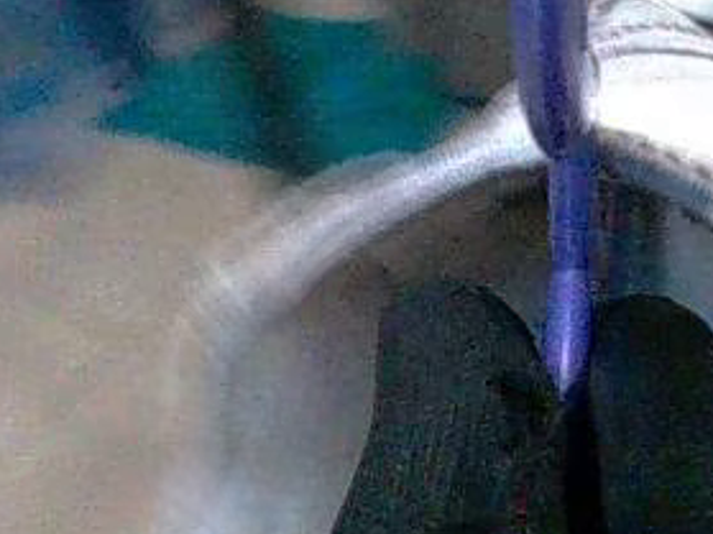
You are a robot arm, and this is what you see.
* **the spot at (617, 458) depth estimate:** 7 centimetres
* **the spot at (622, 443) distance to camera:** 7 centimetres
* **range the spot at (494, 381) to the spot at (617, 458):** 1 centimetre
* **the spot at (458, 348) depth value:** 8 centimetres
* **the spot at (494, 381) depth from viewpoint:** 8 centimetres
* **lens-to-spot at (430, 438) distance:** 7 centimetres
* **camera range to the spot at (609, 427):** 7 centimetres
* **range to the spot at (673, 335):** 8 centimetres
